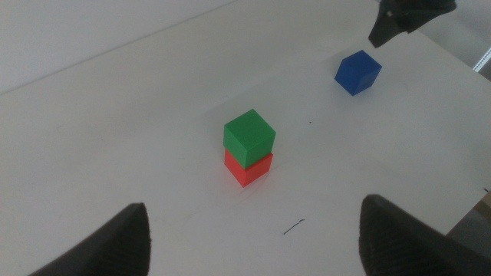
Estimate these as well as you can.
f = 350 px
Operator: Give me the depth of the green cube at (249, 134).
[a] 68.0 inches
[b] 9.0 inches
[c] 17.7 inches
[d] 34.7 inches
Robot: [c]
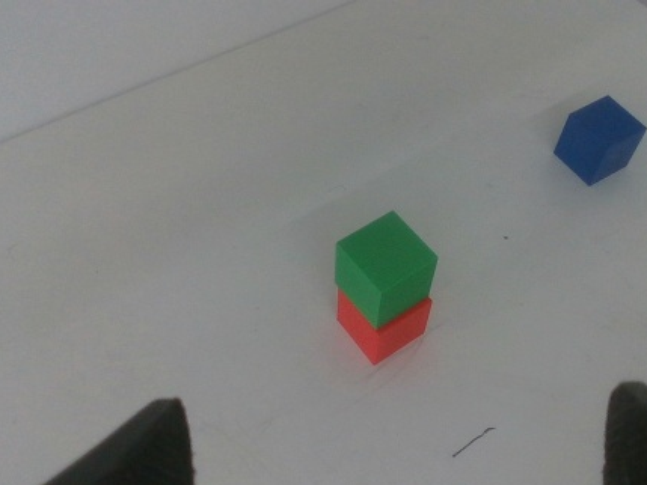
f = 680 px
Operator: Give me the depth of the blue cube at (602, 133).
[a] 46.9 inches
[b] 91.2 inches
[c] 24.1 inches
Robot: [c]
